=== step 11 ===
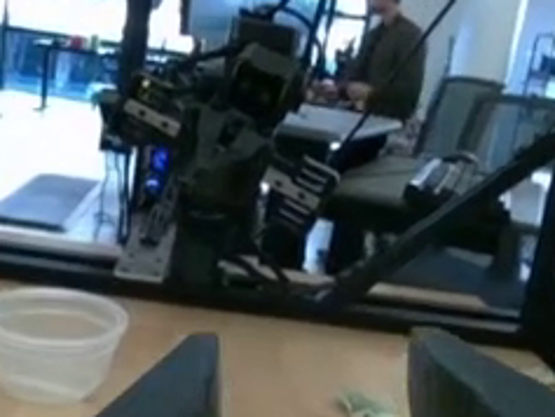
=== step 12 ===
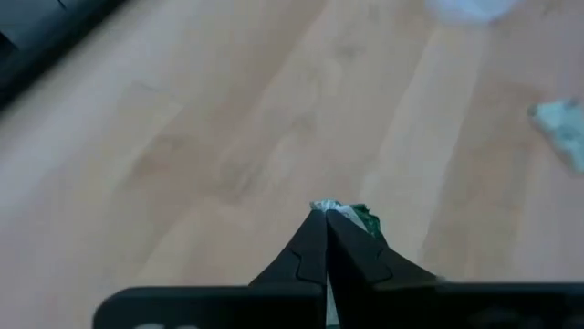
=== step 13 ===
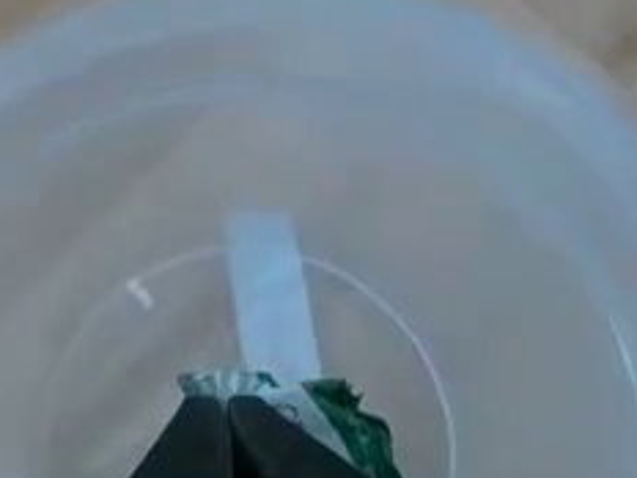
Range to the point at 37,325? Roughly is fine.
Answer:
It's 146 millimetres away.
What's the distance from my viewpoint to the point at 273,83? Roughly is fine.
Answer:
The depth is 157 millimetres.
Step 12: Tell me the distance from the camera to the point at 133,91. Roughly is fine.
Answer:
That's 227 millimetres.
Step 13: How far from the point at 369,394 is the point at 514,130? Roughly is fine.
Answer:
That's roughly 49 millimetres.
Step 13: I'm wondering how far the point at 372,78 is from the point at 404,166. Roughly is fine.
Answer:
Close to 16 millimetres.
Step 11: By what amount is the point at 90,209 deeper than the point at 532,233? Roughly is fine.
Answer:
The point at 90,209 sits 2390 millimetres further back.
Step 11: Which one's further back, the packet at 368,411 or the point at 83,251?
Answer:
I'd go with the point at 83,251.
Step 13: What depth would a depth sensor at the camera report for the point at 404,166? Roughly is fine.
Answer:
Approximately 157 millimetres.
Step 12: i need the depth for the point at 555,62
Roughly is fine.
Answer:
Maybe 235 millimetres.
